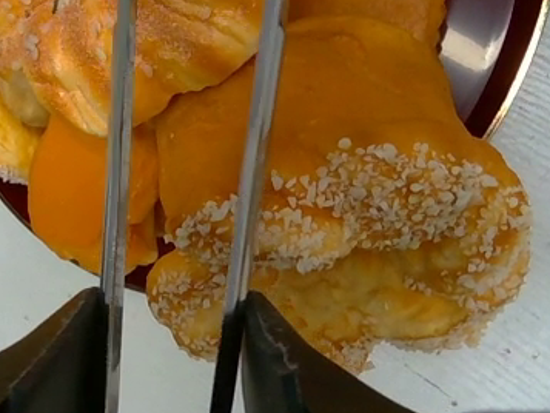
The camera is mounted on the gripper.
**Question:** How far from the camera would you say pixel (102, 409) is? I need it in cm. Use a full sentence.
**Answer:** The z-distance from the camera to pixel (102, 409) is 12.0 cm.

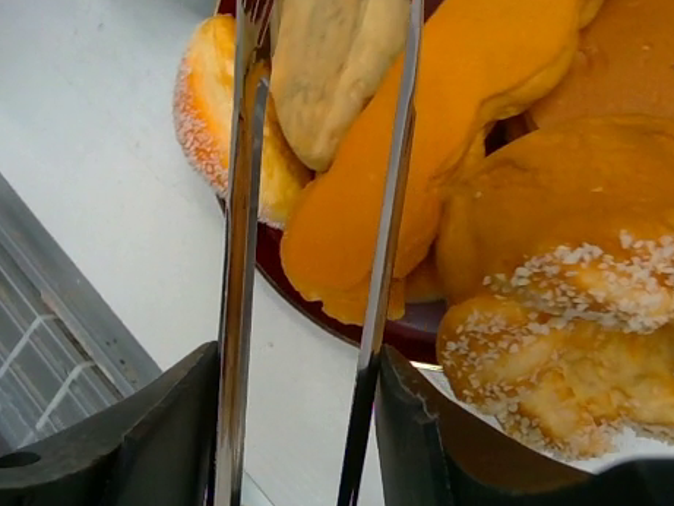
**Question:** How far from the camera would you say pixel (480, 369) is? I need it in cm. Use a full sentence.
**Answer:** The z-distance from the camera to pixel (480, 369) is 18.8 cm.

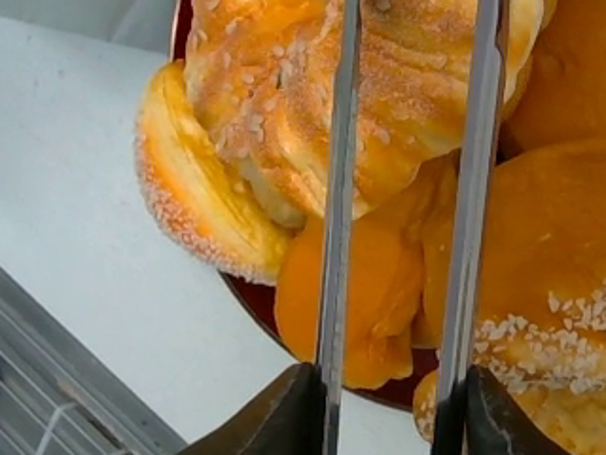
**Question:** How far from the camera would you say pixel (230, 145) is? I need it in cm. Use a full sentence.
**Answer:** The z-distance from the camera to pixel (230, 145) is 24.5 cm.

